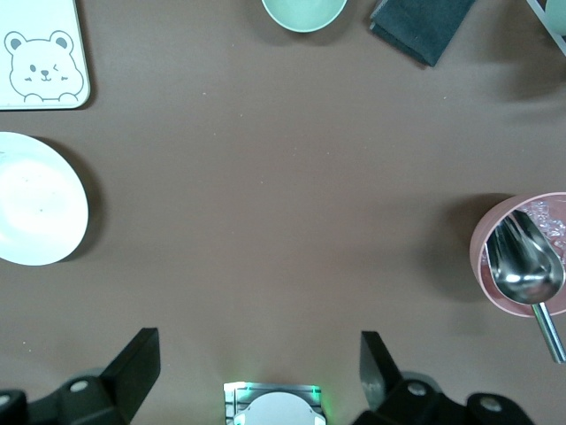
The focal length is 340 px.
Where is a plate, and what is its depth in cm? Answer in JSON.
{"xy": [44, 205], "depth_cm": 58.7}
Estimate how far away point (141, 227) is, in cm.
60.1
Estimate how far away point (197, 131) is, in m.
0.55
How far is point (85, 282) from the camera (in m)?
0.64
